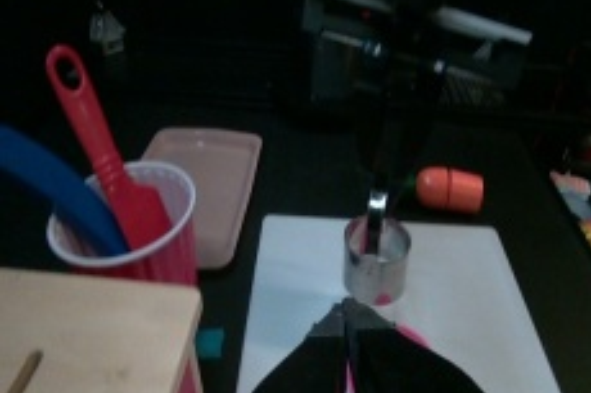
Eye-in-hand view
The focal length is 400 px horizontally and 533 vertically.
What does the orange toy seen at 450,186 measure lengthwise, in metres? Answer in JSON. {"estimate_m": 0.072}
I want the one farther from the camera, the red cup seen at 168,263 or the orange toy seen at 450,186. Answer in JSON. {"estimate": "orange toy"}
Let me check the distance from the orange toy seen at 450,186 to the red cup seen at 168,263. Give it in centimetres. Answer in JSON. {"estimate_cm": 31.7}
